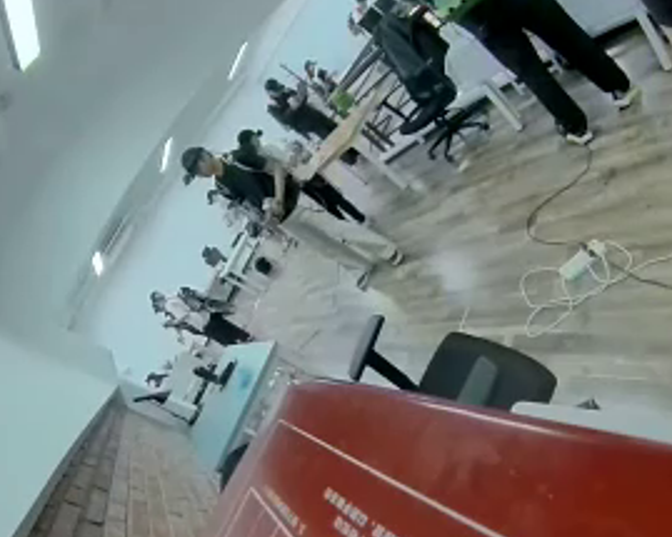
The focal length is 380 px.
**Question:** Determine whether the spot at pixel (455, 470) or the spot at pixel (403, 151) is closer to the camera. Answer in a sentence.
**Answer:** In the depth comparison of the spot at pixel (455, 470) and the spot at pixel (403, 151), the closer one is the spot at pixel (455, 470).

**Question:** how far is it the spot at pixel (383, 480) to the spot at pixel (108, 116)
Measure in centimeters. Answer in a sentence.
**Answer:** The spot at pixel (383, 480) and the spot at pixel (108, 116) are 379.2 centimetres apart.

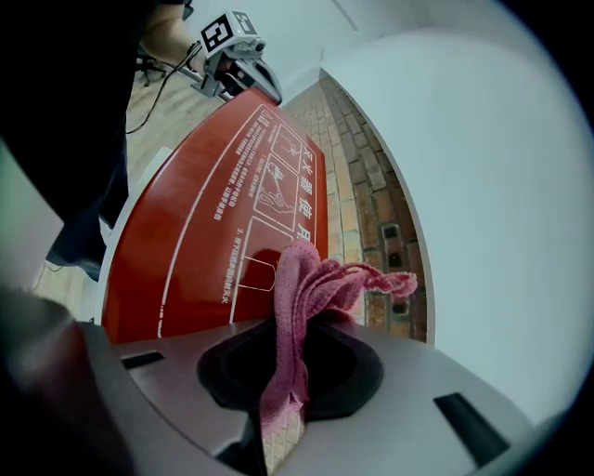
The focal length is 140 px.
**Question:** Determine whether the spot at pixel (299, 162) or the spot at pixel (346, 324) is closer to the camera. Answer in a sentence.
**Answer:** In the depth comparison of the spot at pixel (299, 162) and the spot at pixel (346, 324), the closer one is the spot at pixel (346, 324).

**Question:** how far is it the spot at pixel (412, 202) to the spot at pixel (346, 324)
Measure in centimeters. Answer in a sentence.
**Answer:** The spot at pixel (412, 202) and the spot at pixel (346, 324) are 26.7 centimetres apart.

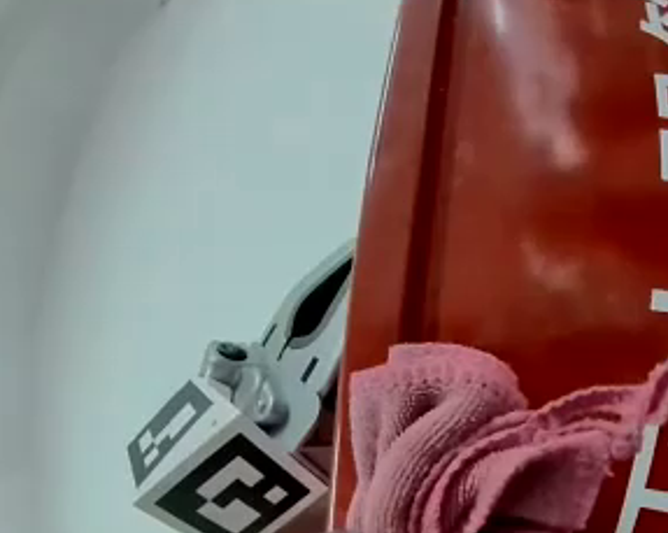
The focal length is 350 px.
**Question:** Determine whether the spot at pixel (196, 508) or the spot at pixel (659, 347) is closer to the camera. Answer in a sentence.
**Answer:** In the depth comparison of the spot at pixel (196, 508) and the spot at pixel (659, 347), the closer one is the spot at pixel (659, 347).

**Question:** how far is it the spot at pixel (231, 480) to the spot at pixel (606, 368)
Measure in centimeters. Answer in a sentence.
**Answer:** The spot at pixel (231, 480) and the spot at pixel (606, 368) are 15.3 centimetres apart.

